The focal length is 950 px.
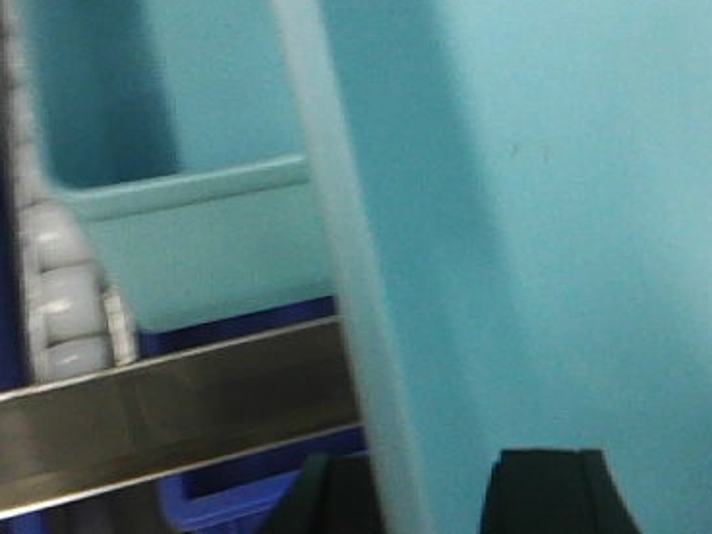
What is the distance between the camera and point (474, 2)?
7.94 inches

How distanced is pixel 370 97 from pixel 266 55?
314 millimetres

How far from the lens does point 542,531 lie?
9.2cm

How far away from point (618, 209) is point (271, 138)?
0.301 meters

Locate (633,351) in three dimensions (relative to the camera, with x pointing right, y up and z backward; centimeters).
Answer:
(5.5, -1.7, -18.6)

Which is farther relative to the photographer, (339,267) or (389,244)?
(389,244)

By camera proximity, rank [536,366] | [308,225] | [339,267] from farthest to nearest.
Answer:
[308,225], [536,366], [339,267]

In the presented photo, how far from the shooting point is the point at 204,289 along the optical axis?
1.426ft

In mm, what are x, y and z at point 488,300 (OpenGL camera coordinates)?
(26, -7, -187)

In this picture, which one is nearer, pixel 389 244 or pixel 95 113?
pixel 389 244

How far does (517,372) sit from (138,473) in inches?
11.55

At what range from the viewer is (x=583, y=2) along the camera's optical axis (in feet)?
0.666

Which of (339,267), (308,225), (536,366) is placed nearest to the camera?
(339,267)

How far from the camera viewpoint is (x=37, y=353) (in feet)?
1.717

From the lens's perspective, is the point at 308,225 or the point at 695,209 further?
the point at 308,225

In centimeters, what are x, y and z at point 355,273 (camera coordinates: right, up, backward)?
(0.0, -0.1, -11.5)

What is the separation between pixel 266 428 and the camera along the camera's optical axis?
17.17 inches

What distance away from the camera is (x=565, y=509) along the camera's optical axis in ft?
0.312

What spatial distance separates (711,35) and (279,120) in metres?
0.302

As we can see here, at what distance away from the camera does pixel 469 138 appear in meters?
0.195

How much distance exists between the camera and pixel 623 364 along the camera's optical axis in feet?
0.609

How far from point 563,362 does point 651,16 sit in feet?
0.259

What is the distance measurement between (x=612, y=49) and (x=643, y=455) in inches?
3.37
